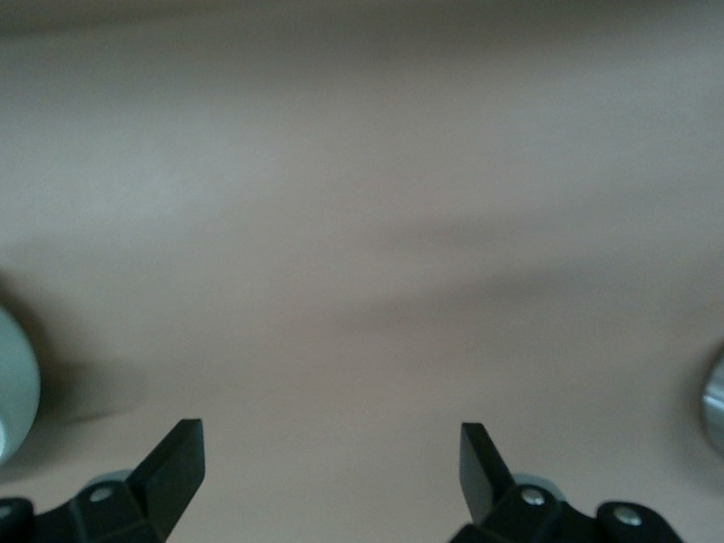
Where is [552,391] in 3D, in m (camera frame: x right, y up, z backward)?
(0.237, -0.150, -0.549)

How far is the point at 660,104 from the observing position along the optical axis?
49.5 centimetres

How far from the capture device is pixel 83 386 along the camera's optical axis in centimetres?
50.5

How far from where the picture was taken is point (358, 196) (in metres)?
0.488

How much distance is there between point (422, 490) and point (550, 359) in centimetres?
23.4

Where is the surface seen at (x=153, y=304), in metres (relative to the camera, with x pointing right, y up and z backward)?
(-0.240, -0.036, -0.494)

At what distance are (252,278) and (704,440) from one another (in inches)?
24.58

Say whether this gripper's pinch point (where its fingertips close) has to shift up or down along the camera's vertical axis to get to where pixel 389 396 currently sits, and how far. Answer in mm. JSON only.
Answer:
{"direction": "down", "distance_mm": 90}

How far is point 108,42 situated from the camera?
0.444m

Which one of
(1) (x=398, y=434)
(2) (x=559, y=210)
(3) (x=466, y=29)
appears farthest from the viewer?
(1) (x=398, y=434)

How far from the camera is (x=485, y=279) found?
0.516 metres

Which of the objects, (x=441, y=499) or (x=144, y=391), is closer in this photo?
(x=144, y=391)

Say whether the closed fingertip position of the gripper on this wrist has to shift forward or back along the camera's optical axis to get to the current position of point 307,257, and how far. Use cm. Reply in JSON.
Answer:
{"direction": "forward", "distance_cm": 33.3}

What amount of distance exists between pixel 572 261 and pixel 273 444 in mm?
424

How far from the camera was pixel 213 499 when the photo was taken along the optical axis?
21.33 inches

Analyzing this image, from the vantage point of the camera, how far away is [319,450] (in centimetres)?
54.0

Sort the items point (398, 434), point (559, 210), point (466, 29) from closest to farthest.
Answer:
1. point (466, 29)
2. point (559, 210)
3. point (398, 434)

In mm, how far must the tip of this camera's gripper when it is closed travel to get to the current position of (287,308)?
351

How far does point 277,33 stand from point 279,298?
0.283 m

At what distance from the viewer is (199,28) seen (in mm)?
448

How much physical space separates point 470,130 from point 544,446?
407 millimetres

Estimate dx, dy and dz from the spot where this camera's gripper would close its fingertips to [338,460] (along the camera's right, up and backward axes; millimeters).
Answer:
(-22, -175, -381)

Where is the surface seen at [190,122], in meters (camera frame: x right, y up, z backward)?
(-0.185, 0.160, -0.463)

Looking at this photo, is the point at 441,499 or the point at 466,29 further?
the point at 441,499

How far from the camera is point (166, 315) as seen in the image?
0.497 metres

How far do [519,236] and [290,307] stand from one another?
279 millimetres

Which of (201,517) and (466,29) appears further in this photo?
(201,517)
